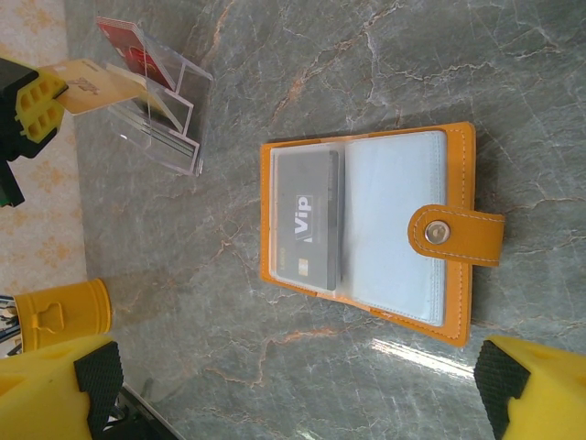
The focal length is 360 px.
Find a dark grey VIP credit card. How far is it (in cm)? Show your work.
Position in the image: (308, 181)
Endpoints: (308, 148), (308, 284)
Size in the image = 284 − 148 = 136 px
Physical size ≈ 8.9 cm
Distance = focal length × physical size ÷ size in the image = 360 × 8.9 ÷ 136 = 23.6 cm
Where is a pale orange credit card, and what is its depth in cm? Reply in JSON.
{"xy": [96, 87], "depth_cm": 28.5}
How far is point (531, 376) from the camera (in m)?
0.07
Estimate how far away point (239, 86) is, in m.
0.29
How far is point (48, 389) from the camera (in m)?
0.07
